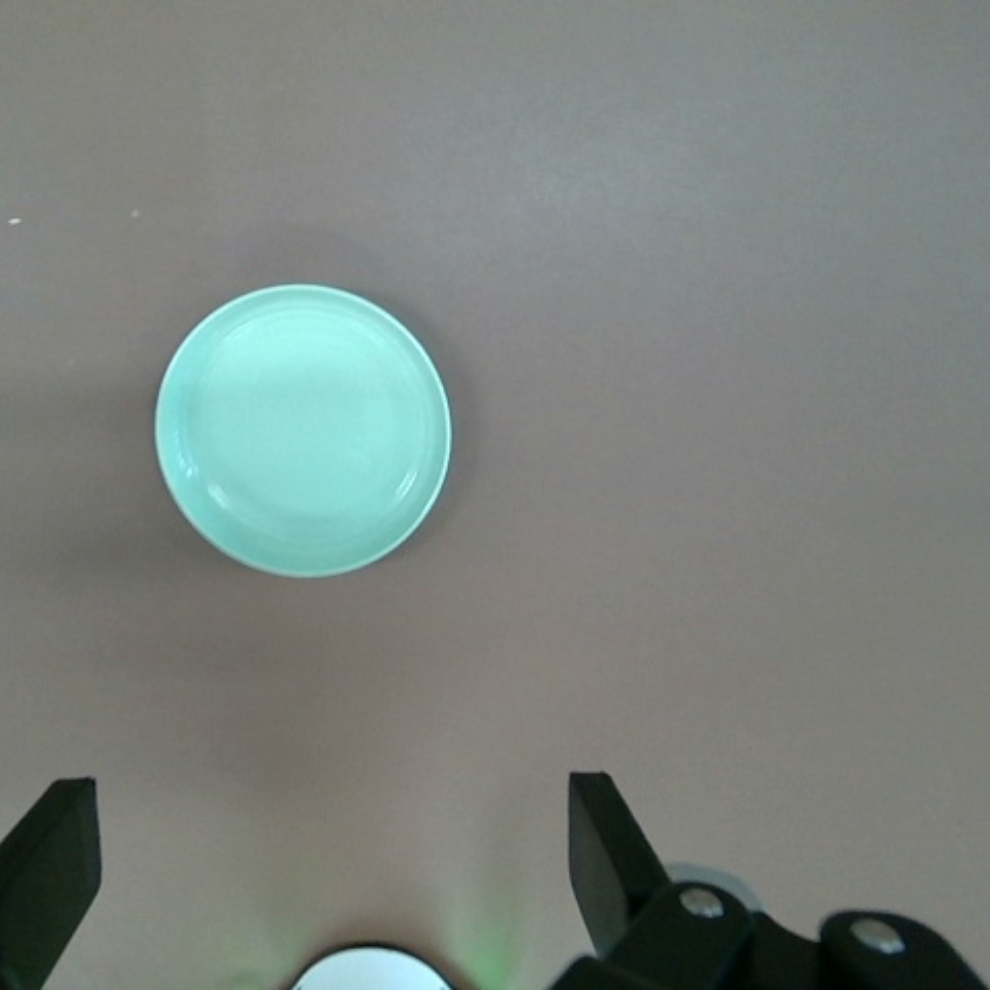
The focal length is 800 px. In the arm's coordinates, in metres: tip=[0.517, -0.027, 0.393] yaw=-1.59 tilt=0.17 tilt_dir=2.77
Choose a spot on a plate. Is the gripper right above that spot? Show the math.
Plate: at (302, 403)
Where the gripper would land: (397, 428)
Error right in the picture: about -0.064 m
Error up in the picture: about 0.018 m
Picture right, in the arm's axes = (cos(yaw), sin(yaw)) = (cos(-1.59), sin(-1.59)) = (-0.019, -1.000)
Picture up, in the arm's axes = (-sin(yaw), cos(yaw)) = (1.000, -0.019)
Move = error right * picture right + error up * picture up = -0.064 * (-0.019, -1.000) + 0.018 * (1.000, -0.019) = (0.019, 0.064) m
Goal = tip + move = (0.517, -0.027) + (0.019, 0.064) = (0.536, 0.037) m
Distance to move = sqrt(0.019^2 + 0.064^2) = 0.067 m
Lined up (within 0.02 m)? 0.067 >= 0.02, so no
